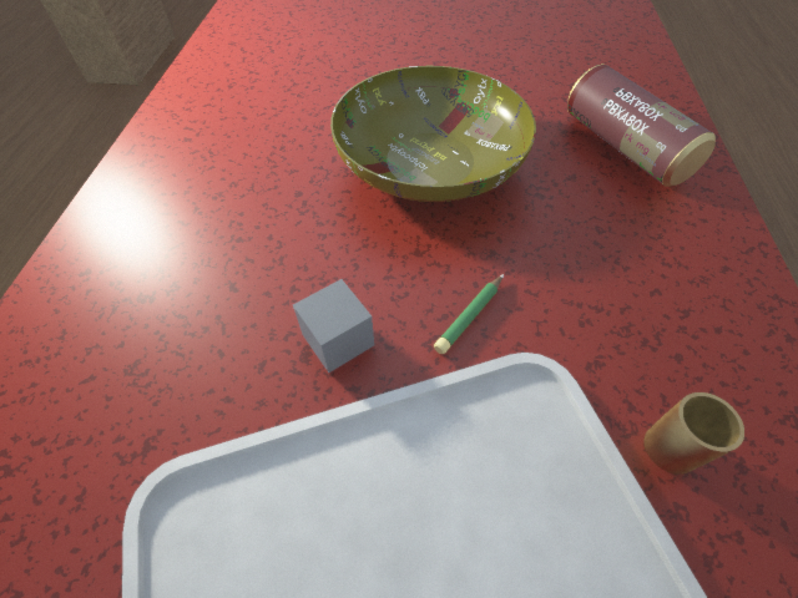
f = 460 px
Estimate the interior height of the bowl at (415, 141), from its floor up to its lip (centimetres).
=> 4.4 cm
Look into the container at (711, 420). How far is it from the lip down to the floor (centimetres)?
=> 3.8 cm
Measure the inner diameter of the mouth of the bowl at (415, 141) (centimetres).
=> 17.6 cm
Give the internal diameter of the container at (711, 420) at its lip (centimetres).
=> 2.8 cm
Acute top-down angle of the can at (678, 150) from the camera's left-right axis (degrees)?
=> 61 degrees
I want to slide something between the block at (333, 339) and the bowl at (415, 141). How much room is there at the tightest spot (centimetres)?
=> 9.6 cm
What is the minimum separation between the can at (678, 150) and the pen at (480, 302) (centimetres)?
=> 17.8 cm
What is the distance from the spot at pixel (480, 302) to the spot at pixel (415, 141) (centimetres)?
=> 20.5 cm
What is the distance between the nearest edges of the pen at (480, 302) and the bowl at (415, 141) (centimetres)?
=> 7.0 cm
